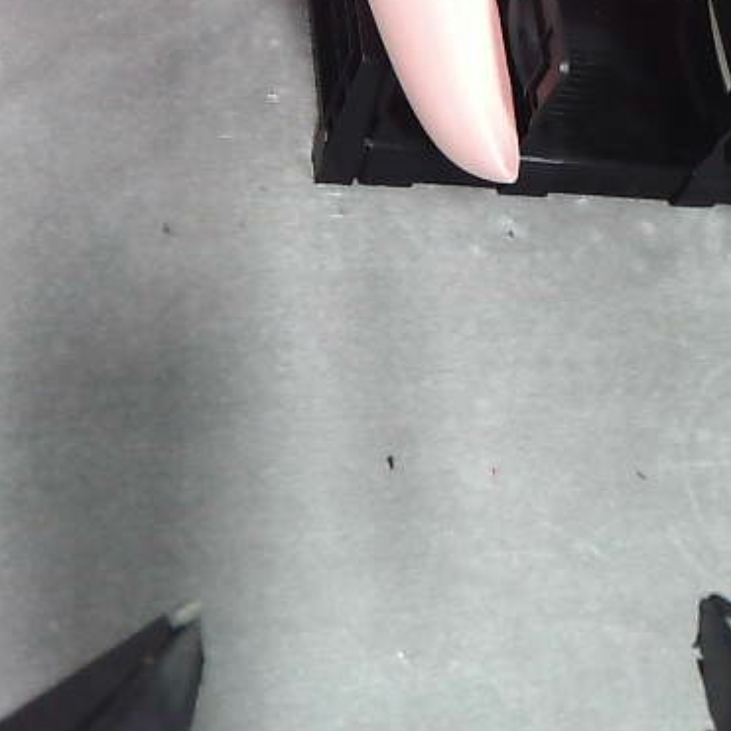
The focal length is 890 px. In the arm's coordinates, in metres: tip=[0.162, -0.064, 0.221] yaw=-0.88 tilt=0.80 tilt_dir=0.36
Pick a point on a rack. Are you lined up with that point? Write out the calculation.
Rack: pixel (615, 99)
Spot straight below the gripper: (264, 721)
Error right in the picture ≈ 0.137 m
Error up in the picture ≈ 0.276 m
Picture right, in the arm's axes = (cos(yaw), sin(yaw)) = (cos(-0.88), sin(-0.88)) = (0.637, -0.771)
Picture up, in the arm's axes = (-sin(yaw), cos(yaw)) = (0.771, 0.637)
Move = error right * picture right + error up * picture up = 0.137 * (0.637, -0.771) + 0.276 * (0.771, 0.637) = (0.300, 0.070) m
Goal = tip + move = (0.162, -0.064) + (0.300, 0.070) = (0.462, 0.006) m
Length of the move = sqrt(0.300^2 + 0.070^2) = 0.308 m
Lined up (within 0.02 m)? 0.308 >= 0.02, so no
